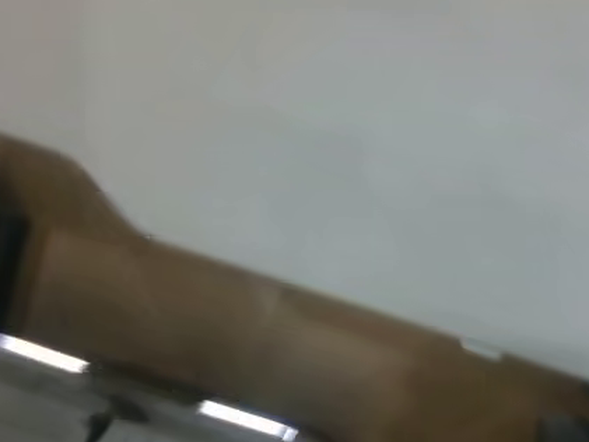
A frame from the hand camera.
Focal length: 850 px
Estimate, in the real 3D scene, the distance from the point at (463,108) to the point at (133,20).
16.2 centimeters
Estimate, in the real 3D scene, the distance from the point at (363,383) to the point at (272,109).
87.5 centimeters
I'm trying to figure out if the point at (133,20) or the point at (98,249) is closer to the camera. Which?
the point at (133,20)
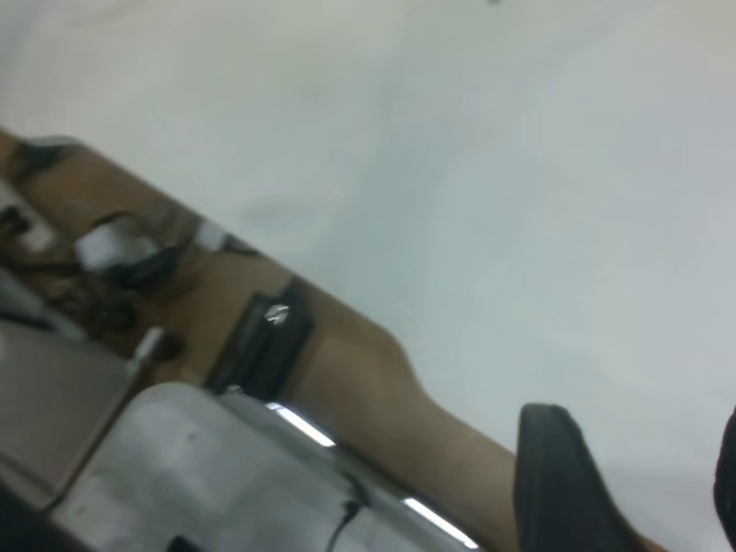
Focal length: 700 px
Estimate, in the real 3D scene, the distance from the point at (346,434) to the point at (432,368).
91.4 centimeters
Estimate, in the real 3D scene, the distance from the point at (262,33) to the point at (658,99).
29.8 centimeters
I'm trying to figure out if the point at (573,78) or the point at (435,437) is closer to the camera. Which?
the point at (573,78)
